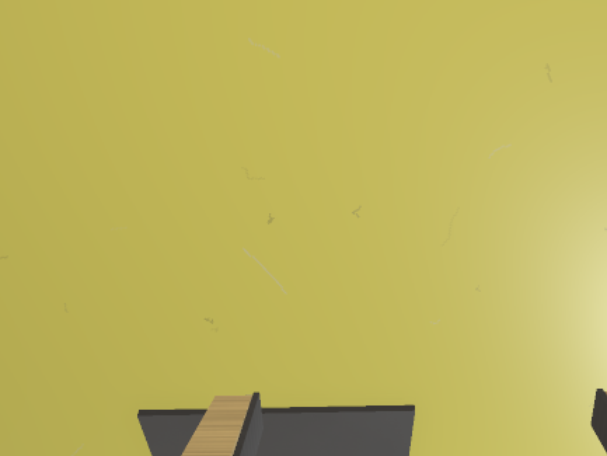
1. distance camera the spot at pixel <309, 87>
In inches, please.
Close to 5.2 in.
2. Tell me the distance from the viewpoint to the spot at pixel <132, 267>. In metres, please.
Roughly 0.168 m from the viewpoint.
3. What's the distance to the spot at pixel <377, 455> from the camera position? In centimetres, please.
Approximately 21.7 cm.
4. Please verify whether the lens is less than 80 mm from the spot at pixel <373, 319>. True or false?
False
